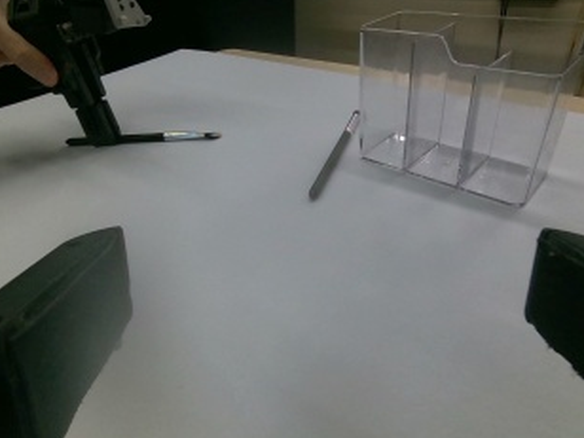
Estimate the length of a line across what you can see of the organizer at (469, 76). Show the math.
Actual span ≈ 12.1 cm
Opposite edges: (466, 191), (477, 15)
Span in pixels = √((477 − 466)² + (191 − 15)²) = 176 px
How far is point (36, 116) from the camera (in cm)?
48.5
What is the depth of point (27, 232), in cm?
29.1
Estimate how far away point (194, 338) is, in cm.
20.4
